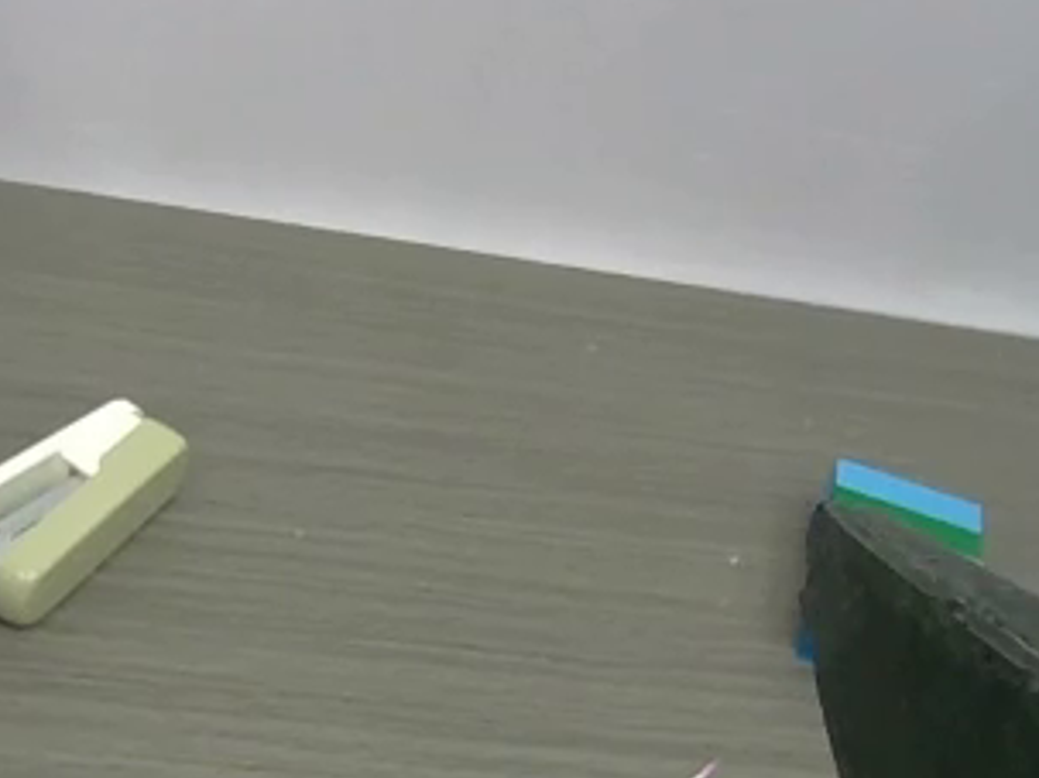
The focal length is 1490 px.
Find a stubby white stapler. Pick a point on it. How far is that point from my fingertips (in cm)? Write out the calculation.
Where the fingertips would meet: pixel (362, 535), depth ≈ 14.9 cm
Stubby white stapler: pixel (36, 519), depth ≈ 53.6 cm
Ahead = object depth - fingertip depth = 53.6 - 14.9 = 38.7 cm
Right of the fingertips ≈ -12.6 cm
Down from the fingertips ≈ 4.2 cm
Total distance = √(ahead² + right² + down²) = √(38.7² + (-12.6)² + 4.2²) = 40.9 cm
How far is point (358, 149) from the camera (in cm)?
76.5
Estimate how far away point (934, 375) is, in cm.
77.2
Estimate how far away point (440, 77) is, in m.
0.74
